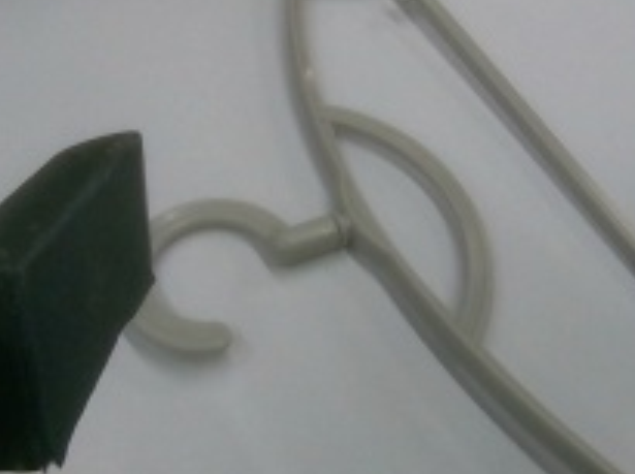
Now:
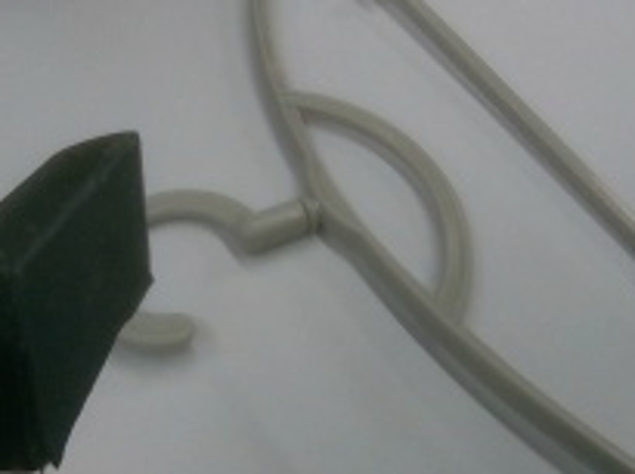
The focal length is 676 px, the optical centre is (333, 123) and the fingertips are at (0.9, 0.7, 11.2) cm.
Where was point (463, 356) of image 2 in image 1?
[480, 376]
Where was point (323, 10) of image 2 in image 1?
[357, 23]
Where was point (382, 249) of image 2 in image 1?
[407, 267]
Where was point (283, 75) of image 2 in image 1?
[317, 88]
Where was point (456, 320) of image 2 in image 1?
[476, 341]
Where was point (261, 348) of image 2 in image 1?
[292, 359]
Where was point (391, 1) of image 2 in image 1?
[423, 16]
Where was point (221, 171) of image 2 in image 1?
[255, 182]
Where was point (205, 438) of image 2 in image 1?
[237, 443]
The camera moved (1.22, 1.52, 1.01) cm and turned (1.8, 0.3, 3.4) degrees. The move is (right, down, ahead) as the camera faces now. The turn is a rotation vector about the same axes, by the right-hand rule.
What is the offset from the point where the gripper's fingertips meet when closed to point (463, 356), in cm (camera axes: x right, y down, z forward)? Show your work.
In image 1: (480, 376)
Lens distortion: small
With the camera's turn undone = (480, 376) rotated by (-1.8, -0.3, -3.4) degrees = (494, 391)
Shift in y = 391 - 356 = 35 px
Pixels from centre = 391 - 123 = 268 px
Depth = (focal length · move down - pixels from centre · move ahead) / shift = (676 · 1.52 - 268 · 1.01) / 35 = (1027.52 - 270.68) / 35 = 756.84 / 35 = 21.6 cm
Right of the camera = (x - centre x) · depth / focal length = (463 - 333) · 21.6 / 676 = 4.2 cm
Down from the camera = (y - centre y) · depth / focal length = (356 - 123) · 21.6 / 676 = 7.4 cm
Offset = (right, down, depth) - fingertips = (4.2, 7.4, 21.6) - (0.9, 0.7, 11.2) = (3.3, 6.7, 10.4) cm
Between the fingers? no
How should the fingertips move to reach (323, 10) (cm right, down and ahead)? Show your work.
In image 1: (357, 23)
Lens distortion: small
With the camera's turn undone = (357, 23) rotated by (-1.8, -0.3, -3.4) degrees = (348, 43)
Shift in y = 43 - 10 = 33 px
Pixels from centre = 43 - 123 = -80 px
Depth = (focal length · move down - pixels from centre · move ahead) / shift = (676 · 1.52 - (-80) · 1.01) / 33 = (1027.52 - (-80.8)) / 33 = 1108.32 / 33 = 33.6 cm
Right of the camera = (x - centre x) · depth / focal length = (323 - 333) · 33.6 / 676 = -0.5 cm
Down from the camera = (y - centre y) · depth / focal length = (10 - 123) · 33.6 / 676 = -5.6 cm
Offset = (right, down, depth) - fingertips = (-0.5, -5.6, 33.6) - (0.9, 0.7, 11.2) = (-1.4, -6.3, 22.4) cm
Between the fingers? no
